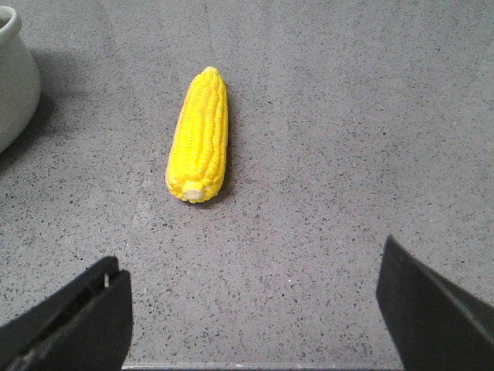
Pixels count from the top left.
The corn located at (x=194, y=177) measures 1.9 in across.
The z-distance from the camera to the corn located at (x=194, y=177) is 12.3 in.
